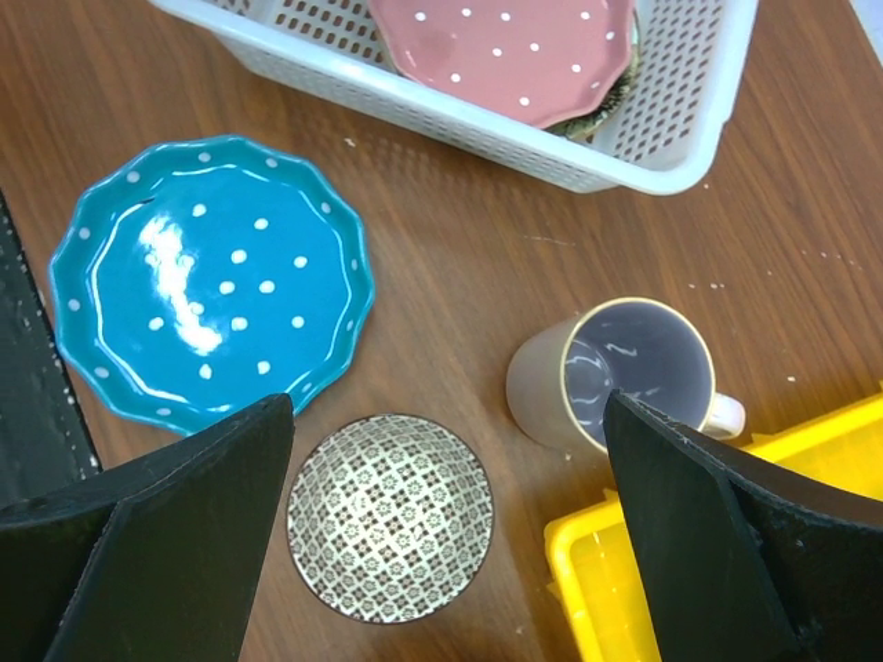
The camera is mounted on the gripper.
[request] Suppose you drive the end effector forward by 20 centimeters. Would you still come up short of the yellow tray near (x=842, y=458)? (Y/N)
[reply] N.
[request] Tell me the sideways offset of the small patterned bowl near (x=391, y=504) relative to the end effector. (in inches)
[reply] Left: 1.3 inches.
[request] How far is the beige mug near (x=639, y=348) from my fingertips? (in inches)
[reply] 8.6 inches.
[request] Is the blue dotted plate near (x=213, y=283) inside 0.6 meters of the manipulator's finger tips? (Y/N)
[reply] Y.
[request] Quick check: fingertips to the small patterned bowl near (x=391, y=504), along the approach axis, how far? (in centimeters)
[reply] 4.2 centimeters.
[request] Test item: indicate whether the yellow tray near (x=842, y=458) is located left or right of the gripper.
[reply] Right.
